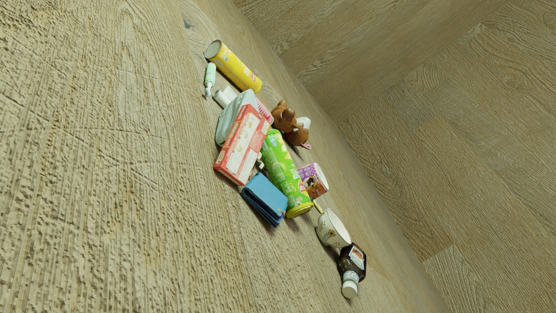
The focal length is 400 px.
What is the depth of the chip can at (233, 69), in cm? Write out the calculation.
Edge pixels: (208, 45), (257, 92)
Physical size across the line of sight ≈ 21.9 cm
Size in the image = √((257 - 208)² + (92 - 45)²) = 68 px
Depth = focal length × physical size / size in the image = 400 × 21.9 / 68 = 128.8 cm
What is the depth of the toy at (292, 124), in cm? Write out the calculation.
Edge pixels: (271, 114), (311, 146)
Physical size across the line of sight ≈ 18.9 cm
Size in the image = √((311 - 271)² + (146 - 114)²) = 51 px
Depth = focal length × physical size / size in the image = 400 × 18.9 / 51 = 148.2 cm
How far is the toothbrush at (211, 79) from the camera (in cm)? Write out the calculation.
Edge pixels: (211, 62), (208, 96)
Physical size across the line of sight ≈ 9.2 cm
Size in the image = √((211 - 208)² + (96 - 62)²) = 34 px
Depth = focal length × physical size / size in the image = 400 × 9.2 / 34 = 108.2 cm
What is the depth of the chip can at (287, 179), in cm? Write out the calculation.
Edge pixels: (267, 131), (304, 213)
Physical size across the line of sight ≈ 21.8 cm
Size in the image = √((304 - 267)² + (213 - 131)²) = 90 px
Depth = focal length × physical size / size in the image = 400 × 21.8 / 90 = 96.9 cm
